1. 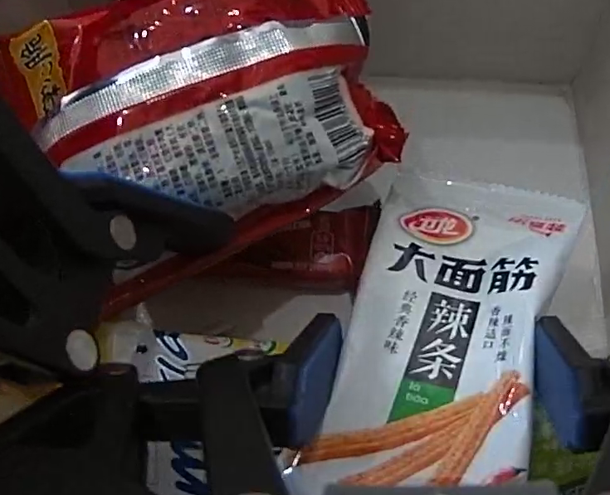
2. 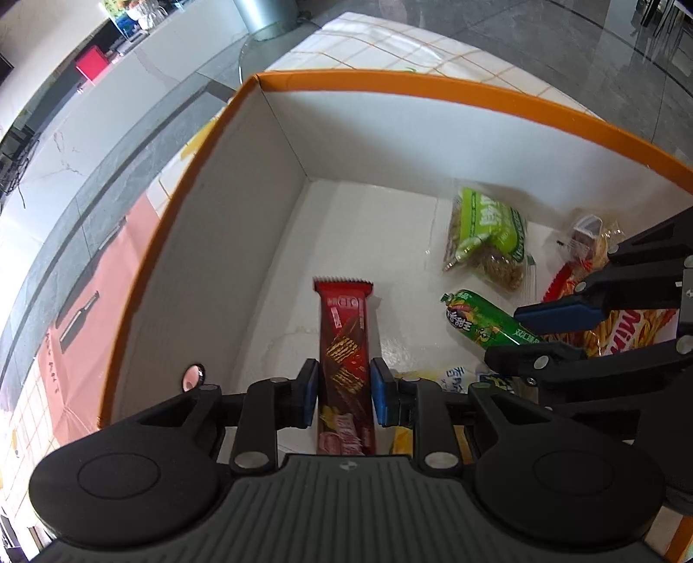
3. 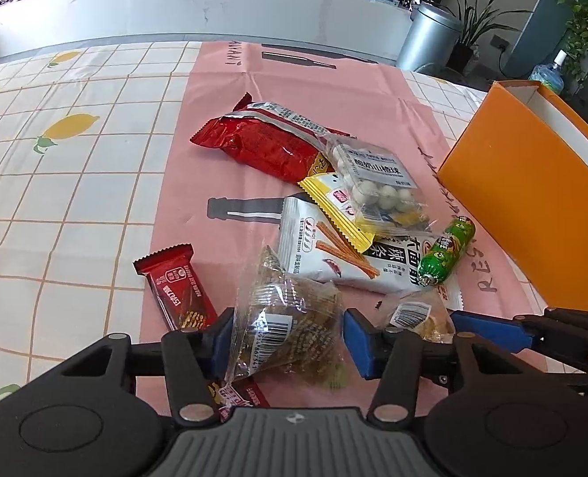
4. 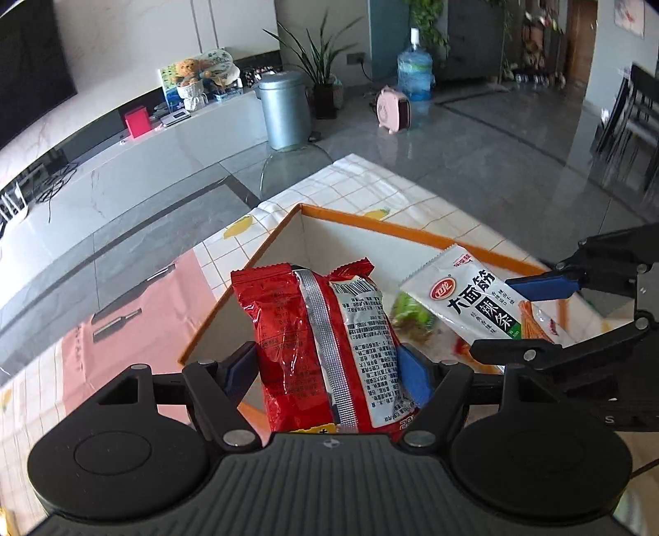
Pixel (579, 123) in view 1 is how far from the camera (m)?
Depth: 0.229 m.
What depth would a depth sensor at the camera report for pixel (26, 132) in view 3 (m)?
Roughly 0.228 m from the viewpoint.
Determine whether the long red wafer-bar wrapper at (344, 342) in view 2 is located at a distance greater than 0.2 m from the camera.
nope
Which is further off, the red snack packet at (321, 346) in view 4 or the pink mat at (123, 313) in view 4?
The pink mat is farther.
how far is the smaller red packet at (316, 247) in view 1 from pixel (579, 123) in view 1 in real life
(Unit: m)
Just about 0.121 m.
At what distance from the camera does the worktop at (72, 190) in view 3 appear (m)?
Roughly 0.204 m from the viewpoint.
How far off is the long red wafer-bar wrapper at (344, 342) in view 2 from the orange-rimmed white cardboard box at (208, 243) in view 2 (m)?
About 0.094 m, straight-line.
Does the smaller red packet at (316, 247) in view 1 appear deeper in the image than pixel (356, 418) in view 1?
yep
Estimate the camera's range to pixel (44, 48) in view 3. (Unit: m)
Estimated at 1.085 m.
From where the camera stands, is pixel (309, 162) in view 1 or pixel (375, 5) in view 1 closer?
Pretty sure it's pixel (309, 162) in view 1.
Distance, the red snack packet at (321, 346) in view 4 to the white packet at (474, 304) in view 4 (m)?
Around 0.108 m, point to point.
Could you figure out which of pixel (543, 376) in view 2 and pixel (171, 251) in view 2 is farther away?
Pixel (171, 251) in view 2.
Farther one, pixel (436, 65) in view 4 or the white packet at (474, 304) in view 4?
Pixel (436, 65) in view 4, by depth.
